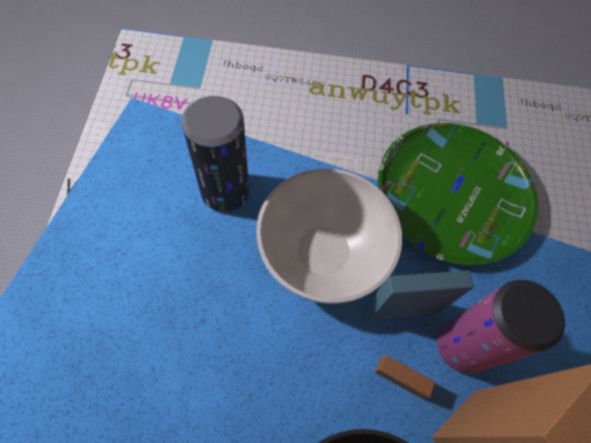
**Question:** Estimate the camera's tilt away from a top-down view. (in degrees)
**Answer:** 25 deg

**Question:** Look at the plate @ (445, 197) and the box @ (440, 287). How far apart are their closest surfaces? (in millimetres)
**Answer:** 39 mm

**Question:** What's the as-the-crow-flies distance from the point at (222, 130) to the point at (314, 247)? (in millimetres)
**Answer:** 167 mm

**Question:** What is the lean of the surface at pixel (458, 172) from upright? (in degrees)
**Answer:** 90 deg

